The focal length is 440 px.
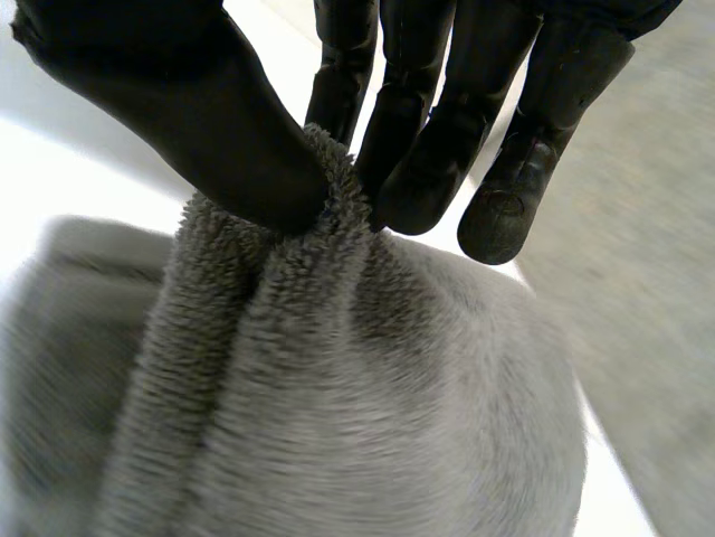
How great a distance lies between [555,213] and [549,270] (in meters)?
0.101

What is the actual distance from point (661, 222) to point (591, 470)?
1.192 ft

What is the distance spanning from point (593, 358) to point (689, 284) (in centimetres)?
15.7

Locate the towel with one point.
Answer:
(335, 425)

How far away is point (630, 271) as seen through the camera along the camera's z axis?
2.080 ft

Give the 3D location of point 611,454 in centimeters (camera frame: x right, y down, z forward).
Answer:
(33.8, 24.9, 57.1)

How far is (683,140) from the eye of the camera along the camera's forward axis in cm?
63.6

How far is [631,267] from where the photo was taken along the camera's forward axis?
0.634 metres

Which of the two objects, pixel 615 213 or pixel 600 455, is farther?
pixel 615 213

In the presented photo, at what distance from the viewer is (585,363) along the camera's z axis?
2.102ft

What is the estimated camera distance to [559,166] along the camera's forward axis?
30.11 inches

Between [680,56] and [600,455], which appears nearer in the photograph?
[600,455]

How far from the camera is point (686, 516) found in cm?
51.5

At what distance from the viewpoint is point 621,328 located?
2.036 ft

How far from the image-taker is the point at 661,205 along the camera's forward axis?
2.067 ft

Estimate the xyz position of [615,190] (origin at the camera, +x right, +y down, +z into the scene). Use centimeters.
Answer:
(40.9, -11.6, 68.4)

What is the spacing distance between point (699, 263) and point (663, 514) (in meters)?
0.319

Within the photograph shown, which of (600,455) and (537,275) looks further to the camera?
(537,275)
